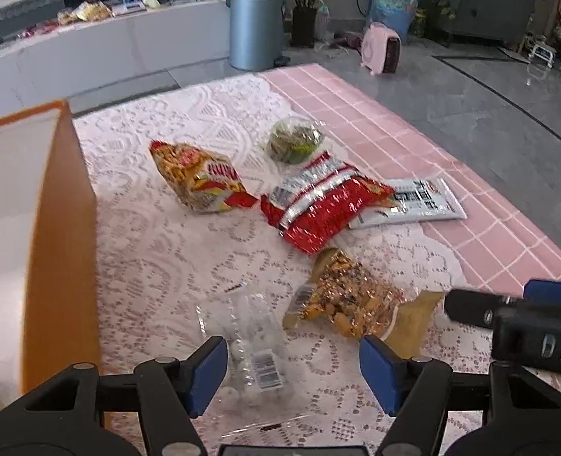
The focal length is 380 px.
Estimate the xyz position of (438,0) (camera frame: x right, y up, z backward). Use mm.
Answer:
(1095, 1637, -2147)

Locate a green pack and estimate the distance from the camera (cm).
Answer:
(295, 142), 37.3 cm

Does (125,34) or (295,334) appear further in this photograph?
(125,34)

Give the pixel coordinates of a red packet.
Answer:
(324, 208)

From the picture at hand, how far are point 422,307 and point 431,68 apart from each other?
80.40 inches

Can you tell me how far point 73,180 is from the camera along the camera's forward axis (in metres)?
0.267

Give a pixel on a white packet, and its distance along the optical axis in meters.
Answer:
(417, 205), 0.359 meters

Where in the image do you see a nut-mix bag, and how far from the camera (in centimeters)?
[354, 296], 26.4 centimeters

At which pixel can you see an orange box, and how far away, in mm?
[63,240], 214 mm

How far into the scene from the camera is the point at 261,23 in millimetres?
1432

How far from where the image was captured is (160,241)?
1.044ft

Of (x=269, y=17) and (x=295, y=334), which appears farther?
(x=269, y=17)

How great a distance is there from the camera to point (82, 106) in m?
1.331

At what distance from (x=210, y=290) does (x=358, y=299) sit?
0.114 metres

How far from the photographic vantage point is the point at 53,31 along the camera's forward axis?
4.018 feet

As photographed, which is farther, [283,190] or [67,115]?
[283,190]

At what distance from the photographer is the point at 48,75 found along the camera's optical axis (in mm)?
1264

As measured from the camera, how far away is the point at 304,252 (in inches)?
12.09

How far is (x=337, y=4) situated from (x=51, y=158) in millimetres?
2361

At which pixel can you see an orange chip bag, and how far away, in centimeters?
[198,175], 29.9 centimeters

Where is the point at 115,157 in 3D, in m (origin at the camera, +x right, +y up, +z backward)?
(-0.191, 0.084, -0.404)

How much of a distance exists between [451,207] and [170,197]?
0.285 m

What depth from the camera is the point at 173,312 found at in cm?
27.0
